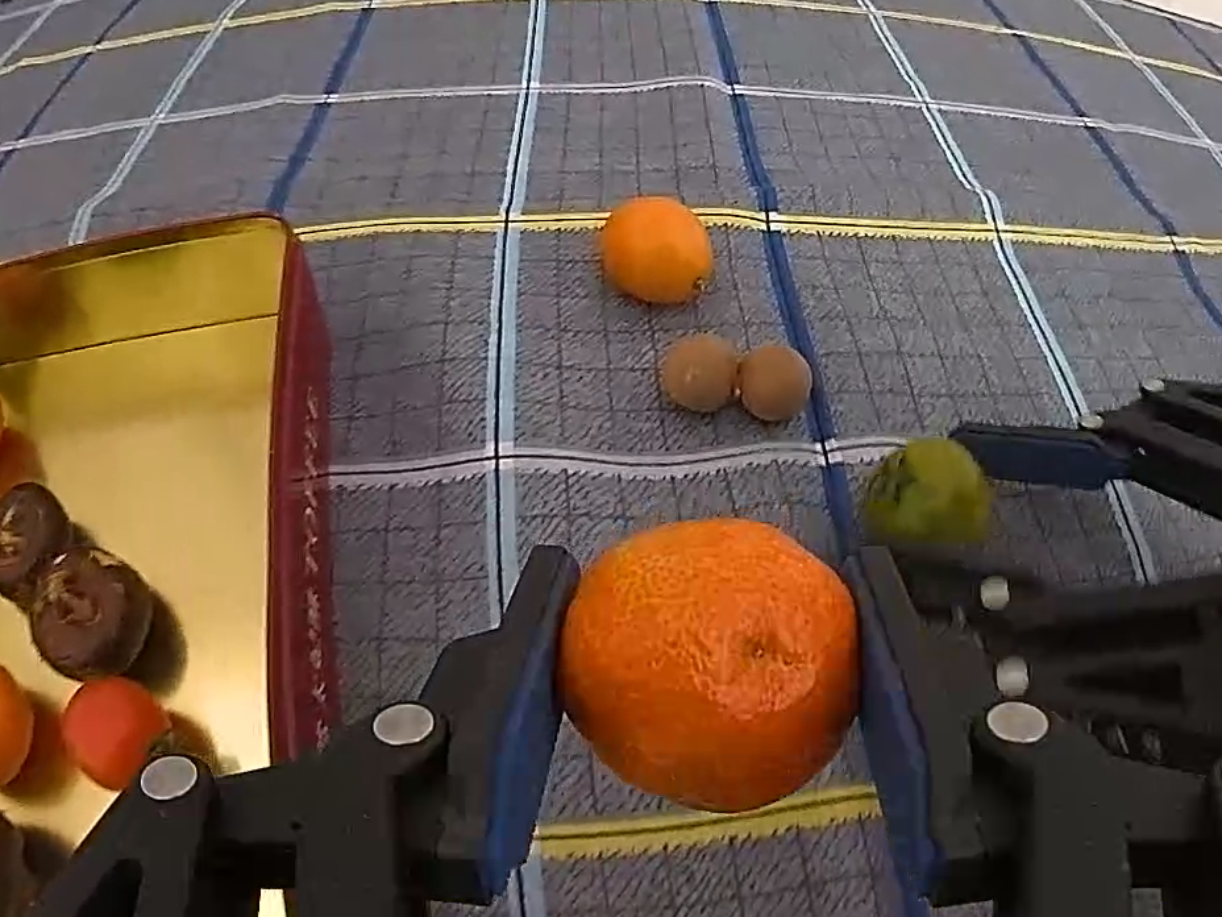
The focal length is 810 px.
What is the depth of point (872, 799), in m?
0.18
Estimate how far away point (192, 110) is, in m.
0.35
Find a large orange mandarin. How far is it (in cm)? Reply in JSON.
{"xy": [706, 648], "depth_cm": 9.0}
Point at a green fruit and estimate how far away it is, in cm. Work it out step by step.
Position in the image: (926, 493)
Endpoints: (865, 492), (990, 490)
Size in pixels = sqrt((990 - 865)^2 + (492 - 490)^2) = 125 px
True size: about 3.5 cm
Distance = focal length * true size / size in pixels = 810 * 3.5 / 125 = 22.7 cm
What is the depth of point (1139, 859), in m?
0.06
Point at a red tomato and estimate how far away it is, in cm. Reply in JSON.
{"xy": [113, 720], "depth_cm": 14.6}
